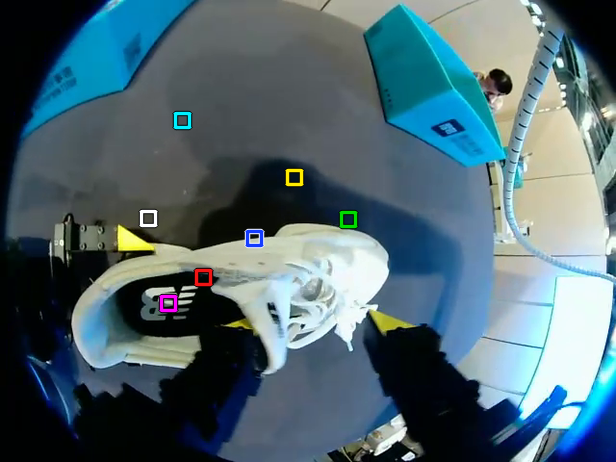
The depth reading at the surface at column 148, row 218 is six inches.
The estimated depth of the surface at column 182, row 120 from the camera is six inches.
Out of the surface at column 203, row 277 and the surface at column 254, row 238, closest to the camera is the surface at column 203, row 277.
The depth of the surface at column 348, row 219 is ten inches.
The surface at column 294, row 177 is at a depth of nine inches.
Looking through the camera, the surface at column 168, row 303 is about five inches away.
